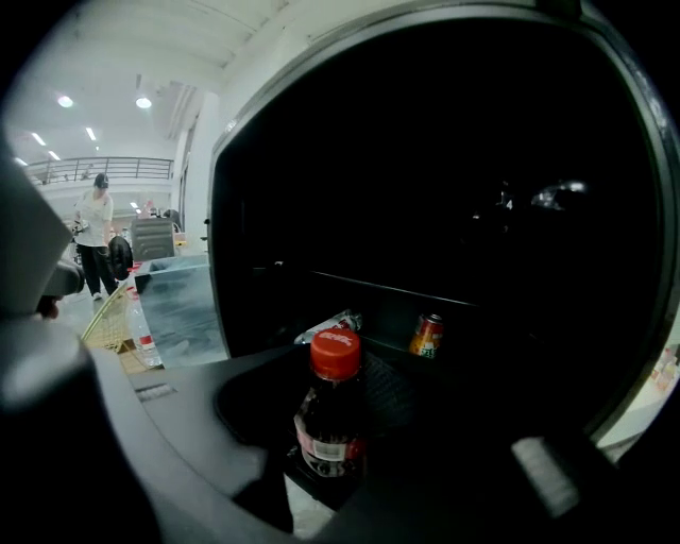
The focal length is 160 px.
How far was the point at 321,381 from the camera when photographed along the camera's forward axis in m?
0.088

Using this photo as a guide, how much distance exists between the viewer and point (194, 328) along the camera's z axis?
0.526 meters

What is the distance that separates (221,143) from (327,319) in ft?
1.315

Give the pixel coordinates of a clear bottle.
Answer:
[327,323]

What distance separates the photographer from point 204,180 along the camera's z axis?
1.206 metres

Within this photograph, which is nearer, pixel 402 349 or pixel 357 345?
pixel 357 345

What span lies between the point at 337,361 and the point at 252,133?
20.0cm

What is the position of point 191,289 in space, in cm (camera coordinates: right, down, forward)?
(-59.3, 9.9, 51.7)

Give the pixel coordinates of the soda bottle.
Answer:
(332, 420)

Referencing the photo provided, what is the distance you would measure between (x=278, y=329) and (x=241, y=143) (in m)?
0.291

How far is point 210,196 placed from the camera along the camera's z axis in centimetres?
16.9

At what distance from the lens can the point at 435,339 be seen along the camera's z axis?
270 millimetres

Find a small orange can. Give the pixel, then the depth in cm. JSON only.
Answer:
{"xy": [427, 335], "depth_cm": 27.5}

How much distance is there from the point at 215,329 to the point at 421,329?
32.00 inches

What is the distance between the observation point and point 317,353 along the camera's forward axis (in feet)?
0.296

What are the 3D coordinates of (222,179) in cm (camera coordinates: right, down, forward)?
(-15.1, -11.3, 16.9)

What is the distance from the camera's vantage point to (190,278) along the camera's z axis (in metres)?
0.511

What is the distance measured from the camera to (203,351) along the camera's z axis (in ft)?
1.811
